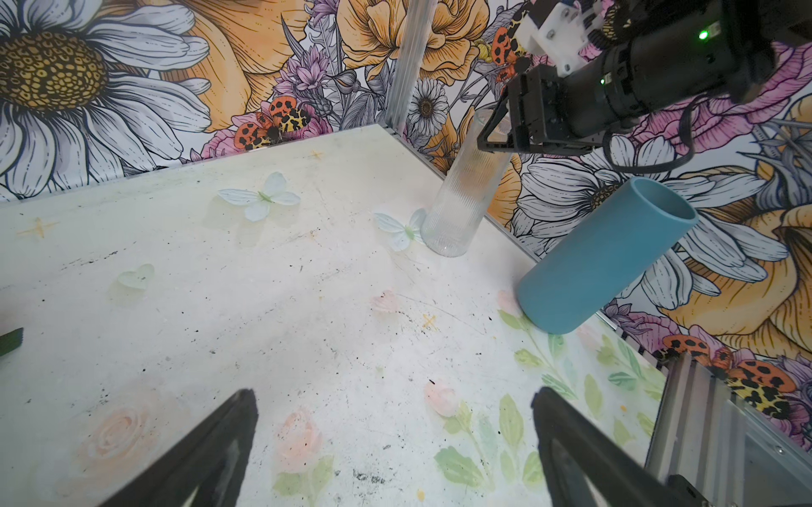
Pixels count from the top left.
Tell me how far into the scene the blue cylindrical container at (x=602, y=258) sits, measured from the camera. I need it in inches. 13.3 inches
Would a move to the left bring the gripper in line with the blue cylindrical container at (x=602, y=258)? Answer yes or no. No
